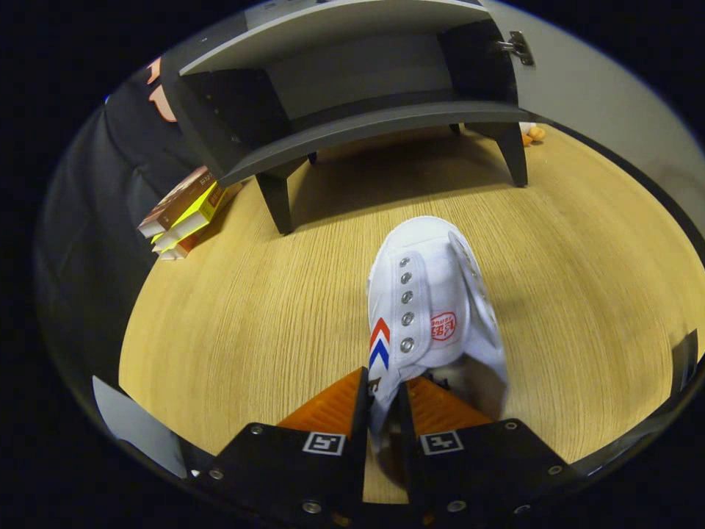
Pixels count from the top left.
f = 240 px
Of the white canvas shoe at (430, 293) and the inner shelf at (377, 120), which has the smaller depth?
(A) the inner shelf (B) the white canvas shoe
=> B
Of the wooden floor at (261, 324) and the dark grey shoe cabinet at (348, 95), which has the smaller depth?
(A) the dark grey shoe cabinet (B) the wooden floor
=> B
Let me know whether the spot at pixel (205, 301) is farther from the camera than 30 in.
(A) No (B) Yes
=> A
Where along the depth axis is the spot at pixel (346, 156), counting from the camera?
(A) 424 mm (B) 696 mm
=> A
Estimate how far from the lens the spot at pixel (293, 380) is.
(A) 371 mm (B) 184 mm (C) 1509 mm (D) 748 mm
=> B
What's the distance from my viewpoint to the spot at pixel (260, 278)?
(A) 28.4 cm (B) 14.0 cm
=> A
